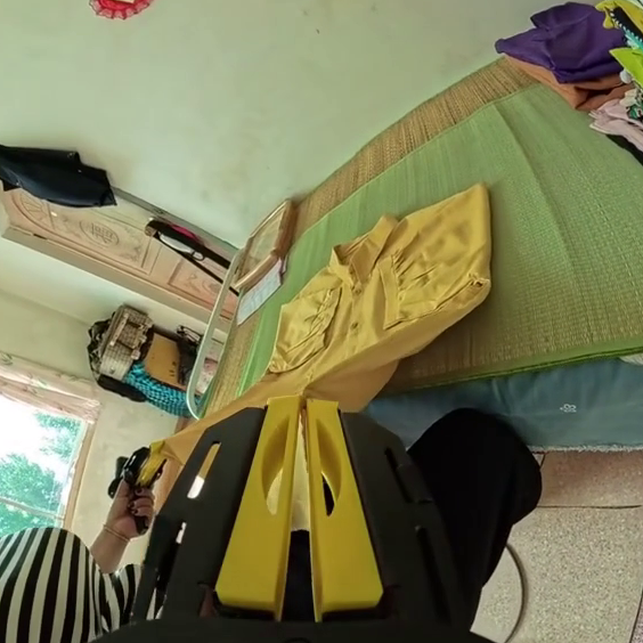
Compared with point <404, 177>, point <116, 175> is farther from the lens by 46.1cm.
Compared with point <464, 410>, point <57, 489> is farther from the lens by 148.5cm.
Compared with point <348, 566>, point <300, 355> is farther from the lens by 65.6cm.
